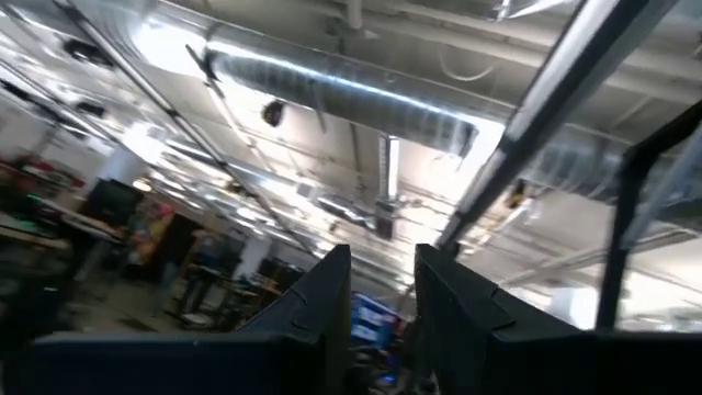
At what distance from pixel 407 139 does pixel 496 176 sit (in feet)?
2.755

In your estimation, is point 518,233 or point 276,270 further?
point 276,270

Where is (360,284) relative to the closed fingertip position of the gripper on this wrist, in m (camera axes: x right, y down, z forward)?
(0.095, 1.224, 5.142)

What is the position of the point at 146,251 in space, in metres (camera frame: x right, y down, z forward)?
(-3.039, 0.755, 5.188)

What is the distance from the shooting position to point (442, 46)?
223.8cm

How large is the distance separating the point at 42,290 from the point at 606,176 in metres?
4.221

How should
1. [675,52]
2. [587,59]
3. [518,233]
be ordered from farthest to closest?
1. [518,233]
2. [675,52]
3. [587,59]

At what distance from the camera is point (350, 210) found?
5.289 metres

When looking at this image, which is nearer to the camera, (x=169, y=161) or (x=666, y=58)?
(x=666, y=58)

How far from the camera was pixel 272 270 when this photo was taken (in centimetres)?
548.9

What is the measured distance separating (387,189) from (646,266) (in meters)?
2.575

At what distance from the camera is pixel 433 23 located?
82.40 inches

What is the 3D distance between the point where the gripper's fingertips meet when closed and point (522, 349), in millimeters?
60

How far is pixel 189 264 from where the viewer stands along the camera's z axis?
5295 mm

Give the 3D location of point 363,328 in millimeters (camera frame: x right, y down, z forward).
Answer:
(91, 1117, 3094)

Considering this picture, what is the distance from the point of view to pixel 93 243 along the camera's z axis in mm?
3551

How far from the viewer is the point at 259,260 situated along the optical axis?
18.088 ft

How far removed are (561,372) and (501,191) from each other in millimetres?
2250

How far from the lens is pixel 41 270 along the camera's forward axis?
9.713 feet

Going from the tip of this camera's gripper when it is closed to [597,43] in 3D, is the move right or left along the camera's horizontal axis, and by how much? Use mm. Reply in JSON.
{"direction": "right", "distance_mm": 718}

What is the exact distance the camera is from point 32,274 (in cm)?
285.5

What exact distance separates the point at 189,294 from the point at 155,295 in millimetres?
479

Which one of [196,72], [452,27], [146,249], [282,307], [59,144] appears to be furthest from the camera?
[146,249]

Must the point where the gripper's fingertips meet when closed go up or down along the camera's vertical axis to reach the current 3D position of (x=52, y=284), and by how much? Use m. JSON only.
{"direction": "down", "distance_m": 0.677}

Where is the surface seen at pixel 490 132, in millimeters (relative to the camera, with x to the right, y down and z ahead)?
(889, -440, 2287)

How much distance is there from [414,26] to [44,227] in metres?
3.566
